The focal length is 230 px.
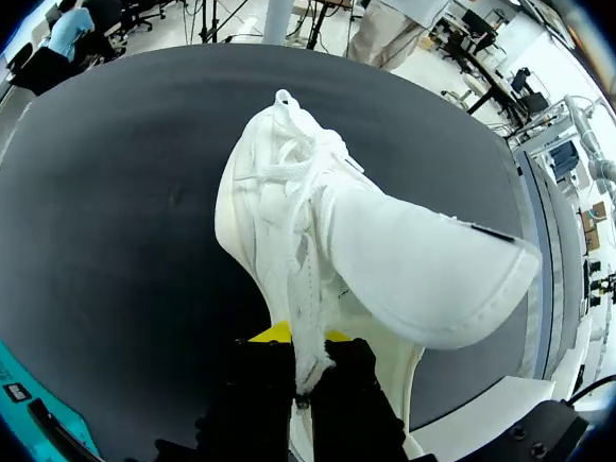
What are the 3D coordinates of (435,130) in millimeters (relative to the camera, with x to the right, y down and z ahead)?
(258, -202, 364)

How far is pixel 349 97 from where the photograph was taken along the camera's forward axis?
0.325 m

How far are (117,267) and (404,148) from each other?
1.414 ft

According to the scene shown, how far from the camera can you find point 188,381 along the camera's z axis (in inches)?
6.76

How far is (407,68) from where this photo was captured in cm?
185.1

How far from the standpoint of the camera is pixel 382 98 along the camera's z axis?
34.8 centimetres

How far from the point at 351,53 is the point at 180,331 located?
1.481m

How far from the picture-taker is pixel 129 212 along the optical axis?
7.98 inches

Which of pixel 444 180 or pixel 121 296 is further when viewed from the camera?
pixel 444 180

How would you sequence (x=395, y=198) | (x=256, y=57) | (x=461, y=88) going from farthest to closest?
(x=461, y=88) → (x=256, y=57) → (x=395, y=198)

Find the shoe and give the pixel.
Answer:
(366,237)

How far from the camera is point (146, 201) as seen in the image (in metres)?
0.211

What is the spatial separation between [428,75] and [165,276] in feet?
10.063

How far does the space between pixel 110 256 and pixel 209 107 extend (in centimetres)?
23.7

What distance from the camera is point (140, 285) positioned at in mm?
188

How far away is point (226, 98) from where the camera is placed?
27.2cm

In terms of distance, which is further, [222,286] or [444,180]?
[444,180]

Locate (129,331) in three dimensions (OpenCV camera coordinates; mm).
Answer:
(-196, 111, 169)
